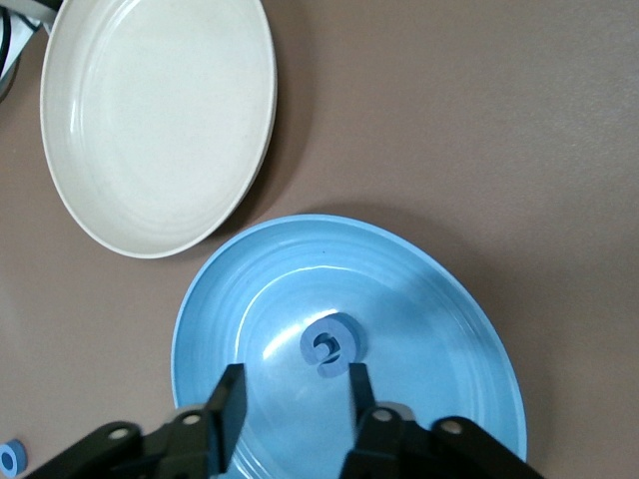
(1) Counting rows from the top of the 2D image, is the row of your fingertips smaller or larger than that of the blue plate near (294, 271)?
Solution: larger
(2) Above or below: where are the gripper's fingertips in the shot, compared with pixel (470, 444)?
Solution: above
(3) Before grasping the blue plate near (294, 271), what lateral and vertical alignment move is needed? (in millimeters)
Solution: 5 millimetres left and 35 millimetres up
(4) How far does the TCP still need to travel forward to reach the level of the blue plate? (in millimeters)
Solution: 64 millimetres
